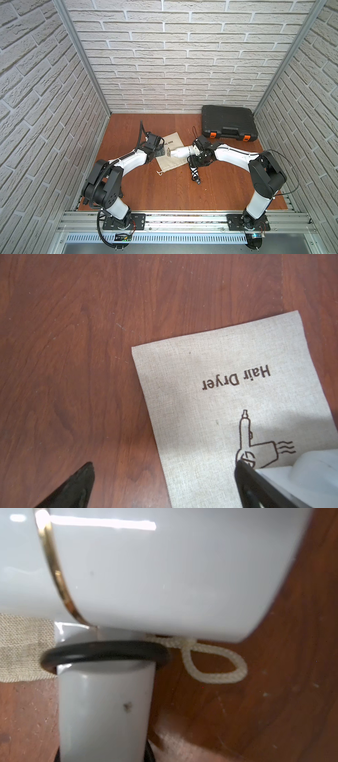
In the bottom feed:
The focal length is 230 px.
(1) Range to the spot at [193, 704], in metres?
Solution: 0.109 m.
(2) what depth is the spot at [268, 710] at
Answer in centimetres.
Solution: 10.8 cm.
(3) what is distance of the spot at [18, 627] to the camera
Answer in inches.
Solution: 4.2 in.
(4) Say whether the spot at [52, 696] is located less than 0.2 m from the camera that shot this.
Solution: Yes.
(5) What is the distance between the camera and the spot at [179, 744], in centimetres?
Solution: 11.3 cm.
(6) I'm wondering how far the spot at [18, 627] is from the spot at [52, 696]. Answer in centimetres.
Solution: 3.8 cm.
